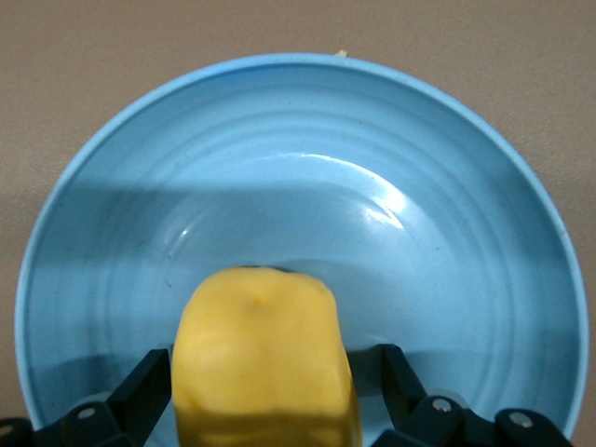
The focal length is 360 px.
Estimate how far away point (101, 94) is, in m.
0.146
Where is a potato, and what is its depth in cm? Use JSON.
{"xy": [256, 326], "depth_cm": 10.4}
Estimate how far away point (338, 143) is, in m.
0.134
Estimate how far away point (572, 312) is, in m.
0.117
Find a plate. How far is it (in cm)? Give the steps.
Position in the image: (438, 186)
Opposite edges: (30, 238), (573, 248)
Span in the image = sqrt((573 - 30)^2 + (248 - 238)^2) = 543 px
True span ≈ 18.0 cm
Distance = focal length * true span / span in the image = 360 * 18.0 / 543 = 11.9 cm
